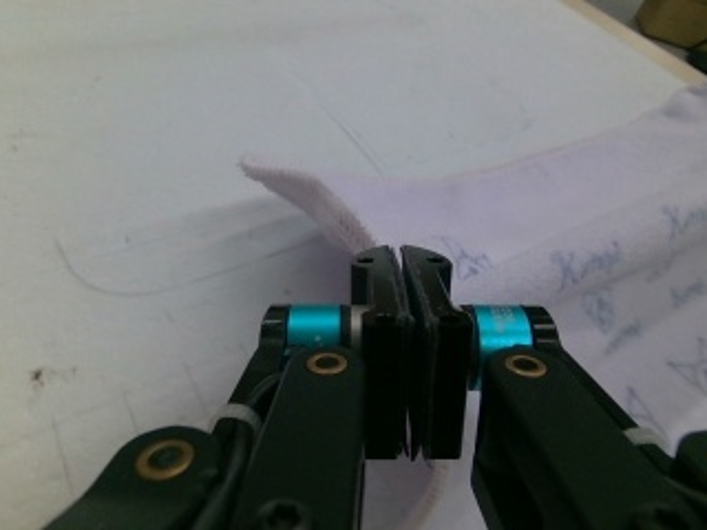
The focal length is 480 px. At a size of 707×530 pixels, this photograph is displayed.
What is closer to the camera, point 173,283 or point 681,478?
point 681,478

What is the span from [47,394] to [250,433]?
0.368 feet

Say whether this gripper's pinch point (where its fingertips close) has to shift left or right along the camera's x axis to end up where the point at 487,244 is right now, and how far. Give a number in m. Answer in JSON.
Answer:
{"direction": "right", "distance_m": 0.037}

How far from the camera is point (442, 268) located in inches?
3.90

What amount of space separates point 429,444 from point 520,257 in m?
0.100

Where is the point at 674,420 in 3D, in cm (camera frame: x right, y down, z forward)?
(12.3, 6.0, 18.3)

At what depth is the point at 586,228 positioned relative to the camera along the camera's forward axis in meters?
0.179

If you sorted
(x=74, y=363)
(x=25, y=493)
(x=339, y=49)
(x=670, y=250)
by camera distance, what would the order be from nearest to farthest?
(x=25, y=493), (x=74, y=363), (x=670, y=250), (x=339, y=49)

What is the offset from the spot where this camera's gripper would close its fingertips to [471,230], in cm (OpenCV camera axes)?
(3.1, -1.9, 5.0)

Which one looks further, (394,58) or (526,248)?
(394,58)

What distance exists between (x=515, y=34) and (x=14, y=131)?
0.362 meters

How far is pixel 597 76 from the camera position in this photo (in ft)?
1.230

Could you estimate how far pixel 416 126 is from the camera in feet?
0.904

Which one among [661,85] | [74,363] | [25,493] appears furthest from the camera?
[661,85]

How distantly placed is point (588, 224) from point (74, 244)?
0.636 ft

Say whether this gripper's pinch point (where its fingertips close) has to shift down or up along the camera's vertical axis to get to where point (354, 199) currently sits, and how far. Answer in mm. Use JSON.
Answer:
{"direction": "up", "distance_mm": 26}

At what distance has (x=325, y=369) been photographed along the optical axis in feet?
0.230

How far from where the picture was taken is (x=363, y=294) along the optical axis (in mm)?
99

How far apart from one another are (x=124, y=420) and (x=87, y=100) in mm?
165

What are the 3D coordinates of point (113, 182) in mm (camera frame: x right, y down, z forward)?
(-102, -35, 201)

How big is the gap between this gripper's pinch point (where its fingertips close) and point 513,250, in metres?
0.071

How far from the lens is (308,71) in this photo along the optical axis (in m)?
0.288

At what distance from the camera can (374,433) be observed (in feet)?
0.270

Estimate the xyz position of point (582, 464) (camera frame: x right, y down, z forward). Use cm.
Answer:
(2.5, 2.2, 5.3)

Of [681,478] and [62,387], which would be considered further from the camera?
[62,387]

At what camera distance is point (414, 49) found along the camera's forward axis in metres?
0.335
